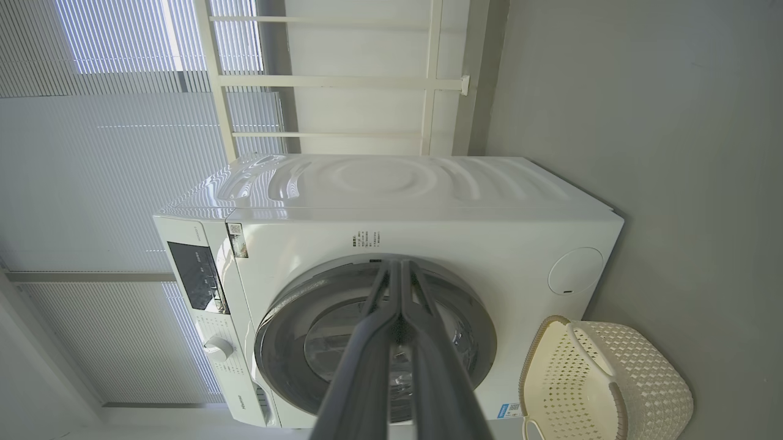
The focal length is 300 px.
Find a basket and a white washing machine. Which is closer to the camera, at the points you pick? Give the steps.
Basket: pixel (621, 381), depth ≈ 37.7 cm
White washing machine: pixel (281, 234), depth ≈ 47.2 cm
Comparison: 37.7 < 47.2
Answer: basket
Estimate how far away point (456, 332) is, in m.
0.55
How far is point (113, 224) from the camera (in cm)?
141.9
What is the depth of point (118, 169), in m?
1.30
